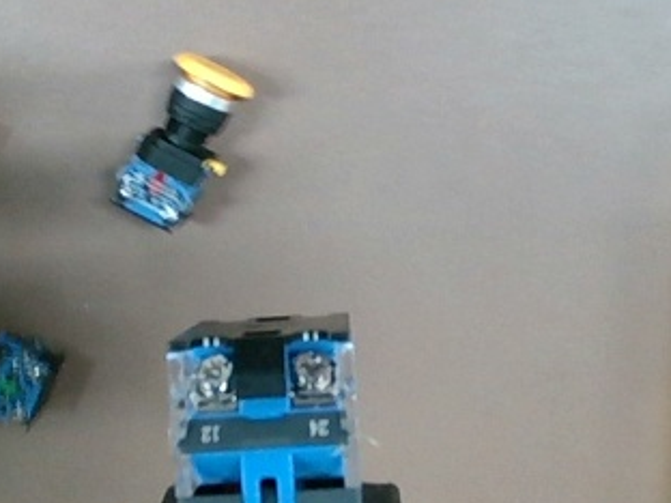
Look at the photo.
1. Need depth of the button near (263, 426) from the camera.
Around 5.0 inches.
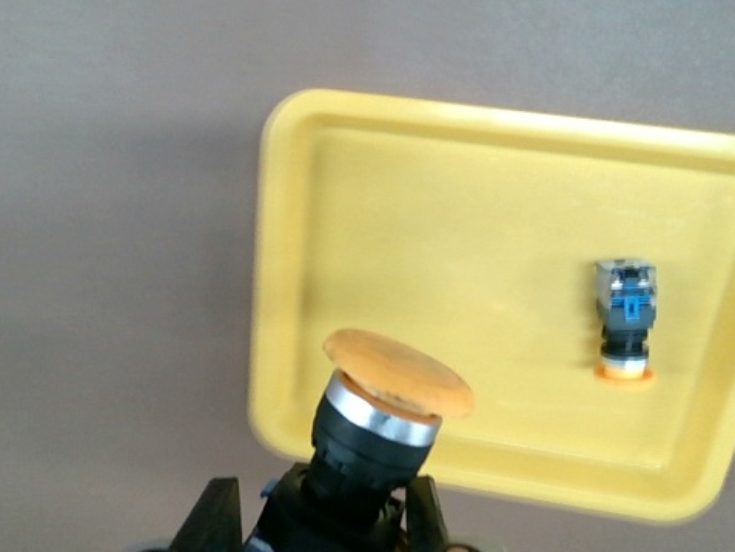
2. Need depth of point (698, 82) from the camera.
Around 14.1 inches.
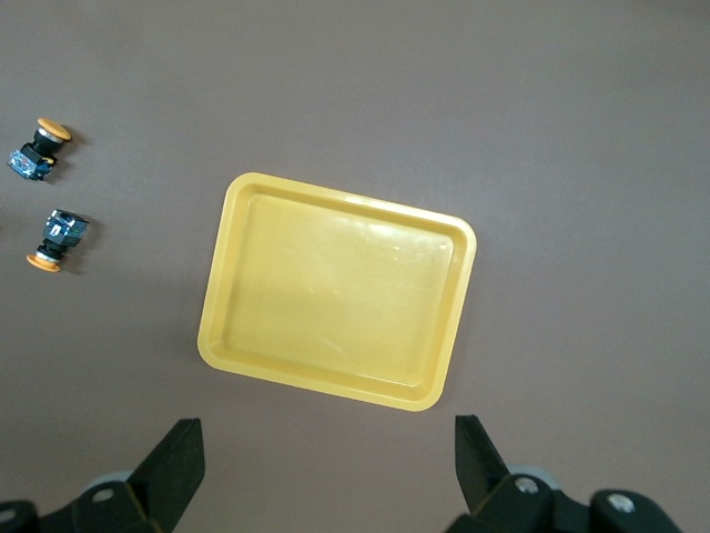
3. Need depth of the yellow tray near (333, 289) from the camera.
Around 23.0 inches.
